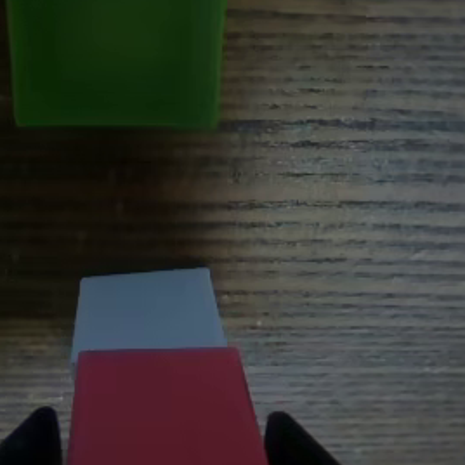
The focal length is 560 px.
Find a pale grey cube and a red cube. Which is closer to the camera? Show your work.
Pale grey cube: at (146, 313), depth: about 10.2 cm
Red cube: at (169, 457), depth: about 7.2 cm
Comparison: 7.2 < 10.2
Answer: red cube
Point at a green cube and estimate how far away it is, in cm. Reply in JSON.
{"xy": [113, 19], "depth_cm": 6.6}
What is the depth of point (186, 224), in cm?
10.8
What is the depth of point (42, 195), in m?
0.104
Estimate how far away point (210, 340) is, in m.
0.095
